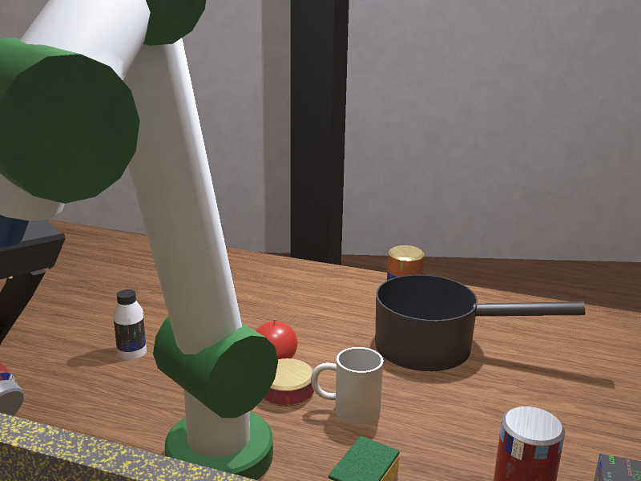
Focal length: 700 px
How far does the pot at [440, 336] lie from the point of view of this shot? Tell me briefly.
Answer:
112.3 cm from the camera.
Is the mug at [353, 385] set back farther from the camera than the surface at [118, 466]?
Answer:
yep
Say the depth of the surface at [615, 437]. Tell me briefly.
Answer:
100.0 cm.
